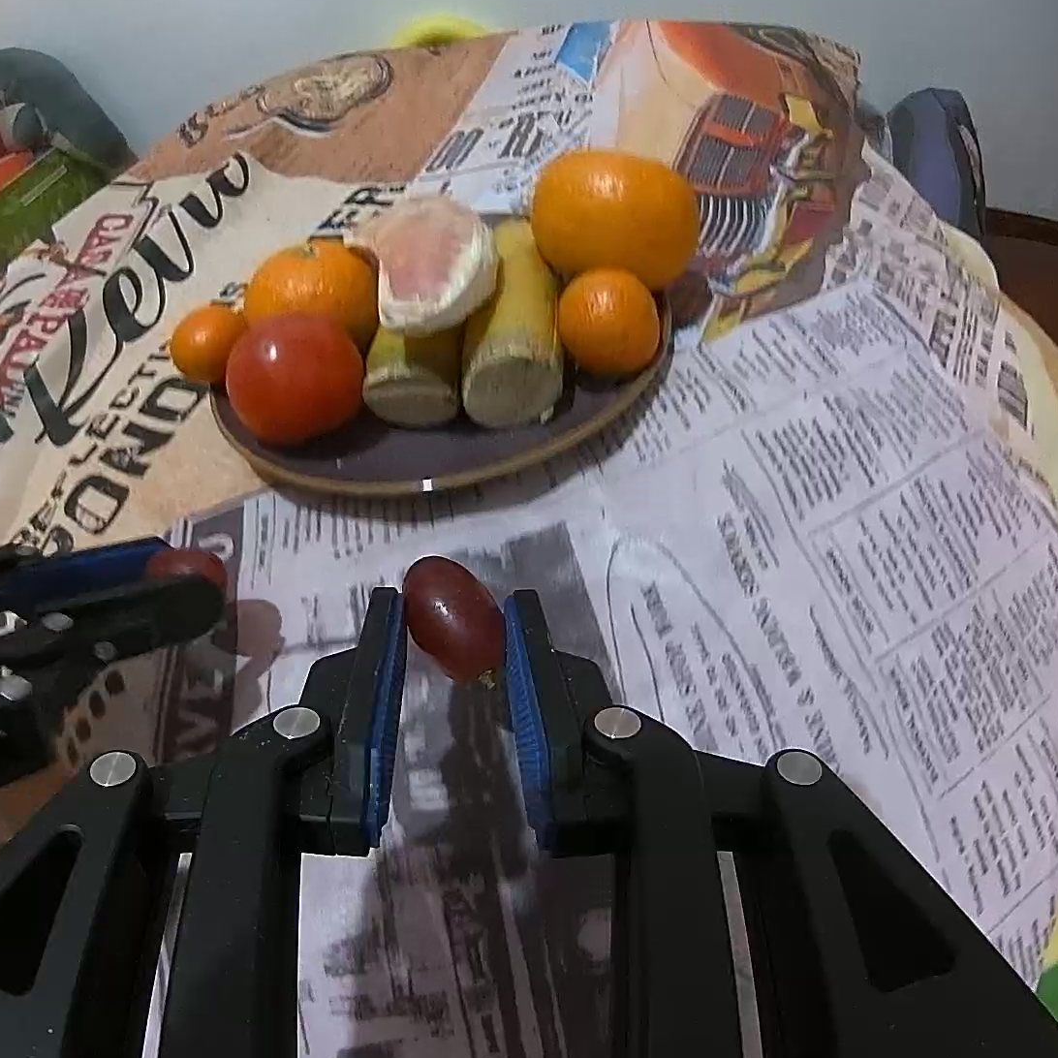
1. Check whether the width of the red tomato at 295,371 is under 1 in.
No.
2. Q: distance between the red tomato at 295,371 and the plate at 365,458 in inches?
1.6
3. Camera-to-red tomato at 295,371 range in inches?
7.4
